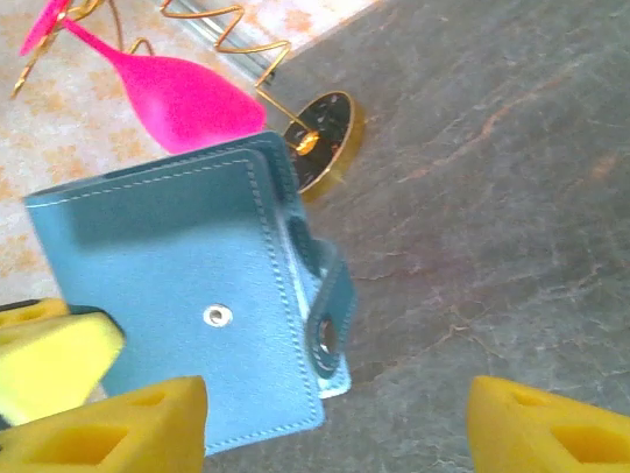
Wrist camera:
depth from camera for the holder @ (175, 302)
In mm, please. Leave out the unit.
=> 151
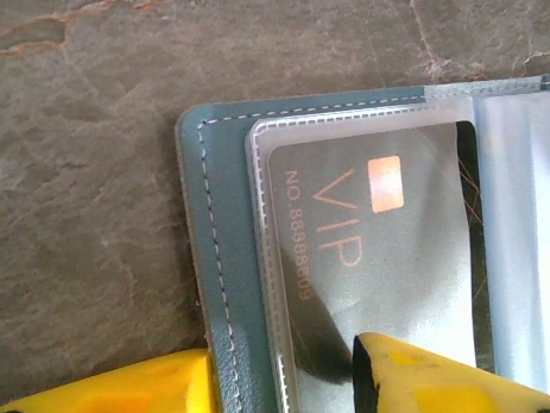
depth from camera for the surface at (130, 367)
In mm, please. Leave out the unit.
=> 79
